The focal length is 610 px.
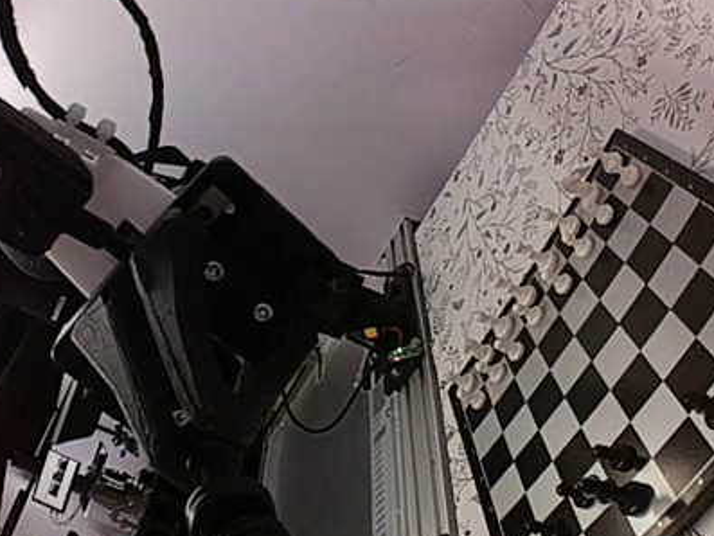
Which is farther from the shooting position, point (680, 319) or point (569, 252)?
point (569, 252)

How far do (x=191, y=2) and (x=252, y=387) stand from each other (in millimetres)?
722

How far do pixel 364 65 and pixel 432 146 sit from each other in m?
0.157

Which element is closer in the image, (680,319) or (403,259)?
(680,319)

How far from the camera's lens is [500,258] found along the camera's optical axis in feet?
1.990

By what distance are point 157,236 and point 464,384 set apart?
390mm

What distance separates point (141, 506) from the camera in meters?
3.389

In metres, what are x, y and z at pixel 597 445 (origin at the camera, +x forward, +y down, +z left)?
(0.341, 0.106, -0.146)

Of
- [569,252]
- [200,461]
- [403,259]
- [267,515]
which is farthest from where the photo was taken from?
[403,259]

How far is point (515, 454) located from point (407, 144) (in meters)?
0.554

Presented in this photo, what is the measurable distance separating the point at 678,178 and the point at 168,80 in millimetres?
688

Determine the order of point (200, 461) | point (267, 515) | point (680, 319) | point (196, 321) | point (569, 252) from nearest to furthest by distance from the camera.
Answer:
point (267, 515) → point (200, 461) → point (196, 321) → point (680, 319) → point (569, 252)

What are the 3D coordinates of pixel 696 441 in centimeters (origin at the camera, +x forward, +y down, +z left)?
(27.8, 9.0, -17.7)

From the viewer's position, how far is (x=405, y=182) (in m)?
0.912

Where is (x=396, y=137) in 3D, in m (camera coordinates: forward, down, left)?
(0.872, -0.188, -0.058)

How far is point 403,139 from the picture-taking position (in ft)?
2.867

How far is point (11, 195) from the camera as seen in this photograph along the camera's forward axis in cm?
16.9

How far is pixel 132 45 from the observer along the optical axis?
2.563 feet

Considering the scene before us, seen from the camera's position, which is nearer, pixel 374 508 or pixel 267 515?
pixel 267 515

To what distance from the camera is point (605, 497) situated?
296mm

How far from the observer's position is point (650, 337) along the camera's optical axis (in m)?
0.343

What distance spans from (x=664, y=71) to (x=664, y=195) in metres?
0.138

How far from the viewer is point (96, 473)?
3.505 metres
